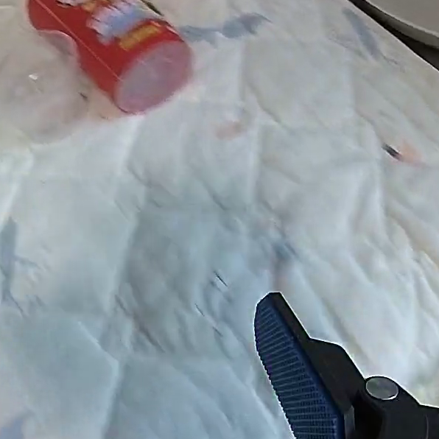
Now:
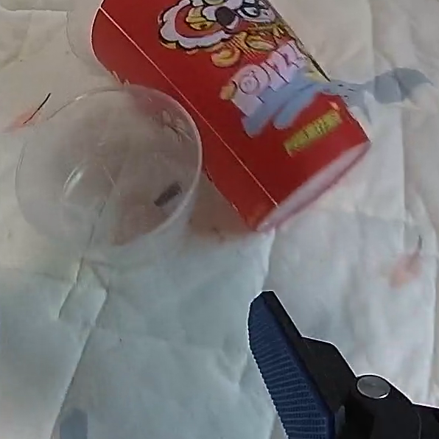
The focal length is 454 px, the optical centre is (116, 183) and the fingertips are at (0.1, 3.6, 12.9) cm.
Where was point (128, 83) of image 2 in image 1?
[48, 36]
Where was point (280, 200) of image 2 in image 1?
[121, 76]
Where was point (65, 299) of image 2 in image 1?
[10, 164]
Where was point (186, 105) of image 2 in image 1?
[72, 35]
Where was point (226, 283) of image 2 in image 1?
[106, 143]
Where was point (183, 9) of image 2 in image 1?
out of view
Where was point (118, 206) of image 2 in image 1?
[46, 113]
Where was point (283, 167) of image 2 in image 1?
[121, 58]
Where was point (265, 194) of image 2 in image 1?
[115, 77]
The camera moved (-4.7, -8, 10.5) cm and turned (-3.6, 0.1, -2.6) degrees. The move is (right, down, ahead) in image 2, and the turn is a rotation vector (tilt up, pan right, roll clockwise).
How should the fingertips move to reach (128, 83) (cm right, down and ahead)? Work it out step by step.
Match in image 1: (48, 36)
Lens distortion: too large to triangulate
Estimated depth ≈ 17.3 cm
Right of the camera = (x − centre x) × depth ÷ focal length = (128 − 116) × 17.3 ÷ 454 = 0.5 cm
Down from the camera = (y − centre y) × depth ÷ focal length = (83 − 183) × 17.3 ÷ 454 = -3.8 cm
Offset = (right, down, depth) − fingertips = (0.5, -3.8, 17.3) − (0.1, 3.6, 12.9) = (0.4, -7.4, 4.4) cm
If I closed now, would that point be between the fingertips? no
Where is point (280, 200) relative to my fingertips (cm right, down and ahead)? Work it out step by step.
Match in image 1: (121, 76)
Lens distortion: small
Without the rotation = (121, 76) rotated by (3.6, -0.1, 2.6) degrees = (126, 46)
Shift in x = 126 − 280 = -154 px
Pixels from centre = 126 − 116 = 10 px
Depth = (focal length × move right − pixels from centre × move ahead) ÷ shift = (454 × (-4.7) − 10 × 10.5) ÷ (-154) = (-2133.8 − 105) ÷ (-154) = -2238.8 ÷ (-154) = 14.5 cm
Right of the camera ≈ 5.5 cm
Down from the camera ≈ 0.6 cm
Offset = (right, down, depth) − fingertips = (5.5, 0.6, 14.5) − (0.1, 3.6, 12.9) = (5.4, -3.0, 1.6) cm
If I closed now, would that point be between the fingertips? no
